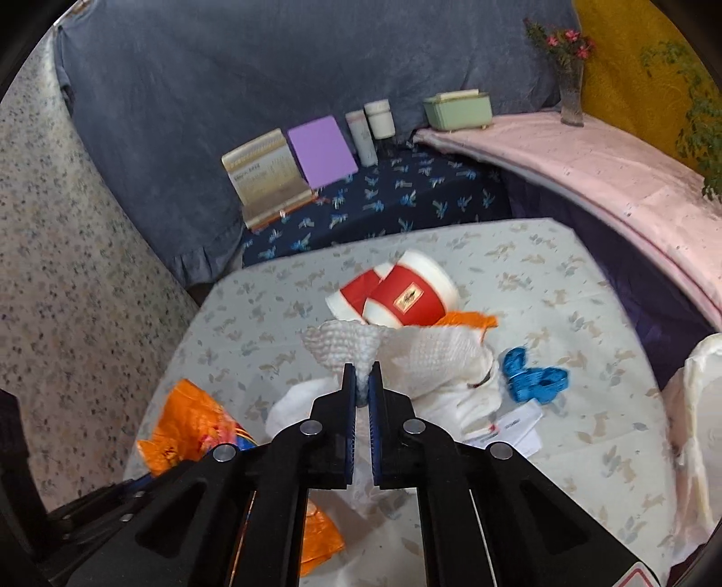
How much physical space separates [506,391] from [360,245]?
323mm

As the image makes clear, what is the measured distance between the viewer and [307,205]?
724 millimetres

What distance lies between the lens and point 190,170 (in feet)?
2.181

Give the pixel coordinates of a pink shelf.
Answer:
(609,167)

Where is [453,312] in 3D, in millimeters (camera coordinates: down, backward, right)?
(9, -260, 87)

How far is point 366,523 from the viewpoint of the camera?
6.87 inches

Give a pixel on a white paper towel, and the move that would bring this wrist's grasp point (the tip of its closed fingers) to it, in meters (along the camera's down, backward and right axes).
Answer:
(406, 348), offset (-0.014, -0.007, 0.020)

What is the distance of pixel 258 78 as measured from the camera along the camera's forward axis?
0.586 m

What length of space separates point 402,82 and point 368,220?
55.9 cm

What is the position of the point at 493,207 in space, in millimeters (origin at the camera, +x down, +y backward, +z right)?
(-268, -693, 367)

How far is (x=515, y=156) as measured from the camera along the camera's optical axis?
1.540 feet

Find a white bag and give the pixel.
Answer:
(704, 425)

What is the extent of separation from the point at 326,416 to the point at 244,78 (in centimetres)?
91.7

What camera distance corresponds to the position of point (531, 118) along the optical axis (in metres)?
0.703

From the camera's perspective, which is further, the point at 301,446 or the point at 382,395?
the point at 382,395

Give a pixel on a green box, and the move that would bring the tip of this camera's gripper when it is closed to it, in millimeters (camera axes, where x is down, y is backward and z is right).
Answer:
[458,109], offset (-601, -505, 276)

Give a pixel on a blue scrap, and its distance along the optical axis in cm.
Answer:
(535, 377), 19.3 cm

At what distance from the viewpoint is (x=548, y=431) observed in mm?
178

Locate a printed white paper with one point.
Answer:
(510,429)

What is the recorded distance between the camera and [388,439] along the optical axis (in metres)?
0.073

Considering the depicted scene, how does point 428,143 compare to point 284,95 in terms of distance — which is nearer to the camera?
point 284,95

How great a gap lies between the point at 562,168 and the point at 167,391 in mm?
789
